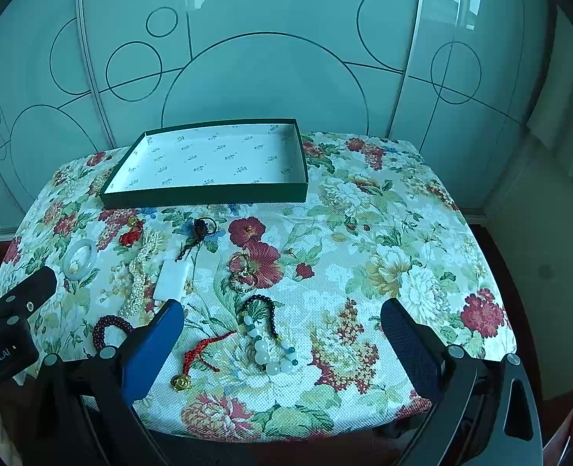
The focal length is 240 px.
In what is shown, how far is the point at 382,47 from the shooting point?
1.186 ft

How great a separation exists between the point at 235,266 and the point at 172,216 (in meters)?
0.129

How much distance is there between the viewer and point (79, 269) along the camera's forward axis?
0.245 meters

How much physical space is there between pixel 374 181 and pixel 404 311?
1.086ft

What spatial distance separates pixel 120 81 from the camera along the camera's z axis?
1.176ft

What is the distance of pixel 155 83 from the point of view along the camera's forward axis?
387 millimetres

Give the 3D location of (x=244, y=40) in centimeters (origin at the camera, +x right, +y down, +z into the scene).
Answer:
(-8.0, -37.7, 34.9)

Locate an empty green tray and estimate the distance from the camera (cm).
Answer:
(205, 197), 31.8 cm

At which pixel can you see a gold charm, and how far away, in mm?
(181, 382), 176 mm

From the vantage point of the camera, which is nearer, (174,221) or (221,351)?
(221,351)

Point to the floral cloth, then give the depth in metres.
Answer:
(418, 256), 0.289 metres

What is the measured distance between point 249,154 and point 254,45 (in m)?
0.234

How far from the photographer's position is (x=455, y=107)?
0.487 meters

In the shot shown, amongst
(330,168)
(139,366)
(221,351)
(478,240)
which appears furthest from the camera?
(478,240)

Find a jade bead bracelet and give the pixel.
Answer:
(270, 345)

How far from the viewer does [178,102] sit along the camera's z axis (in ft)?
1.426

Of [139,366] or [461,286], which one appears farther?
[461,286]

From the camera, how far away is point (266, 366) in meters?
0.194

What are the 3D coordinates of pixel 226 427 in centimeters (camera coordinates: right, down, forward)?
(-5.4, 17.5, 15.8)

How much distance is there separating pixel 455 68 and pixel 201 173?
26.74 inches

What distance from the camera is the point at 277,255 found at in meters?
0.281
